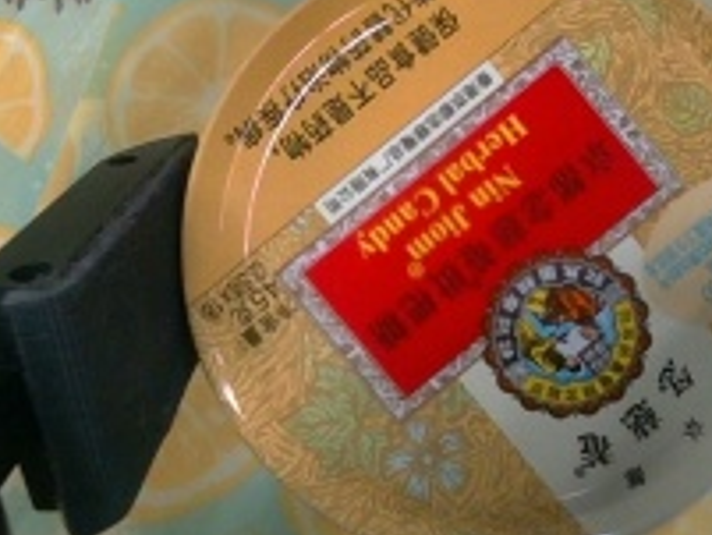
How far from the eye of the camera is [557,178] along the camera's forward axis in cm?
7.6

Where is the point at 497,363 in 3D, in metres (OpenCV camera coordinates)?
(0.014, 0.010, 0.077)

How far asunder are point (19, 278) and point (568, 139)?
5.4 cm

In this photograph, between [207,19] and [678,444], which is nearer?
[678,444]

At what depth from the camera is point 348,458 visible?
0.258ft

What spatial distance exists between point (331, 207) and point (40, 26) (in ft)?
0.440

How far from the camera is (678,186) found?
0.075m

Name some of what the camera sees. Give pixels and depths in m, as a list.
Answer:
- round gold candy tin (501, 249): 0.077 m

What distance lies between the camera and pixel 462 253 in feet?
0.253

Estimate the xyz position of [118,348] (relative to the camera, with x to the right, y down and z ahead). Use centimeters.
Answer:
(-2.3, 0.8, 7.7)

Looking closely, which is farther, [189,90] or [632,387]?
[189,90]

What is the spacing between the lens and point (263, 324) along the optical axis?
0.080 metres

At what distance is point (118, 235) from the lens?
0.254 feet

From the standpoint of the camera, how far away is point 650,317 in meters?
0.075

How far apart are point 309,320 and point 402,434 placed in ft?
0.048

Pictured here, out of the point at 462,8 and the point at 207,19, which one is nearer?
the point at 462,8

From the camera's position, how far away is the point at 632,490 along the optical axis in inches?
2.98
